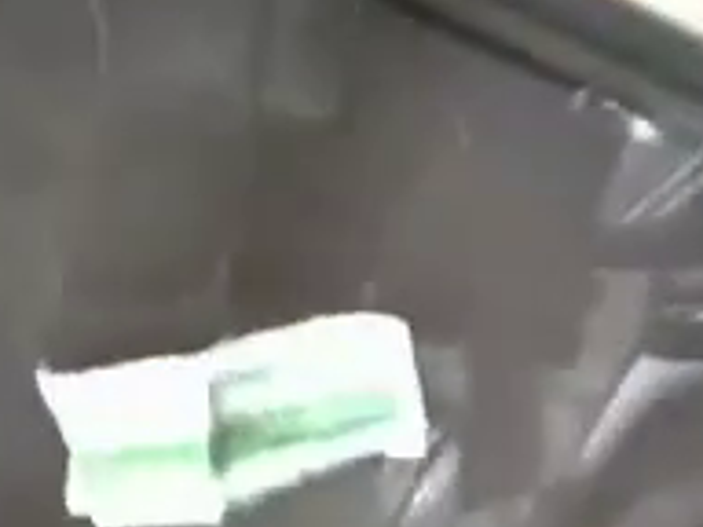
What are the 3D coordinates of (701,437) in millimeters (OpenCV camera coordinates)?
(44, 23, 161)

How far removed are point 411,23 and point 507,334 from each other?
41 millimetres

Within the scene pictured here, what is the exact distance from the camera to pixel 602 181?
0.505 feet

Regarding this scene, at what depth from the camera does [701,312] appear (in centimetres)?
15.7

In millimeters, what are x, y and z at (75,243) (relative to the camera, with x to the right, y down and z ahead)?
(-38, -3, 159)

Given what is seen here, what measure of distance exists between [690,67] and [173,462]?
0.08m

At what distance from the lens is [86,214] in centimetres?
15.8

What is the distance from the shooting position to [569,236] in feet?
0.51

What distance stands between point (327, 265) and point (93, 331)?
0.03 m

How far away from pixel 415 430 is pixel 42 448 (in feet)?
0.17

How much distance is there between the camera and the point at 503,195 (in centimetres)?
15.5

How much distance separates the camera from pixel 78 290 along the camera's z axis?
0.525 feet

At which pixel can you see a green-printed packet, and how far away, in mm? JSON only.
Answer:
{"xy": [236, 422], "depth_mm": 151}

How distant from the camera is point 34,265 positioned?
160 mm

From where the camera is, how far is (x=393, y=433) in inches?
6.17
